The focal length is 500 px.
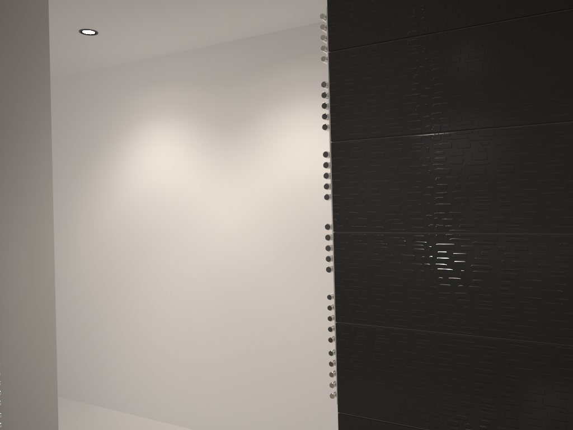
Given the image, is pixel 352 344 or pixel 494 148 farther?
pixel 352 344

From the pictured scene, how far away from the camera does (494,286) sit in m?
1.32

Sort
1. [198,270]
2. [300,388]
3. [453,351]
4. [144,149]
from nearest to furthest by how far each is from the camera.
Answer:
1. [453,351]
2. [300,388]
3. [198,270]
4. [144,149]

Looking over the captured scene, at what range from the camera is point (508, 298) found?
1306 millimetres

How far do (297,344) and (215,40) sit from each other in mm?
1939

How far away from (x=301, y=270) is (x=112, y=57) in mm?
1974

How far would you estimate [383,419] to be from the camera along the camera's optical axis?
147cm

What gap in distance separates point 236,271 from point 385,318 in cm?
179

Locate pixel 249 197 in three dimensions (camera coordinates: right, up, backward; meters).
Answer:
(-0.23, 0.01, -3.09)

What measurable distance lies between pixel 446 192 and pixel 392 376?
56 cm

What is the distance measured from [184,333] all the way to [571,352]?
102 inches

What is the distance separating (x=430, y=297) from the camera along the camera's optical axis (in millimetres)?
1401

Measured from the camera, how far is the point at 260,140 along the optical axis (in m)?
3.05

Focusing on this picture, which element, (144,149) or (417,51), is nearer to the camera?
(417,51)

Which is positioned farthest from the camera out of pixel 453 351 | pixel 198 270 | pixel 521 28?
pixel 198 270

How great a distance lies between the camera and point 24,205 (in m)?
1.89

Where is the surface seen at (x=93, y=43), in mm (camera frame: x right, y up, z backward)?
(-1218, 977, -3134)

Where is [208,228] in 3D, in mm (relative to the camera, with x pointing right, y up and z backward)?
(-510, -196, -3243)

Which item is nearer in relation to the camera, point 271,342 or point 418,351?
point 418,351

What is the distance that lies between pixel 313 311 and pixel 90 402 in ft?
6.81

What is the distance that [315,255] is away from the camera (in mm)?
2880

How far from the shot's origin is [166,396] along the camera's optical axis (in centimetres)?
342

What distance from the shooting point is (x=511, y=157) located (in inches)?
51.2
